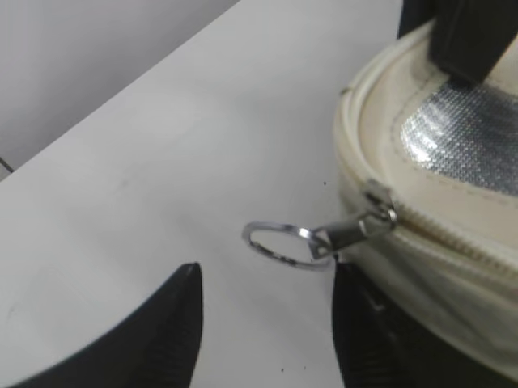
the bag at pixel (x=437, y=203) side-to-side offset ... 4.0cm to the right
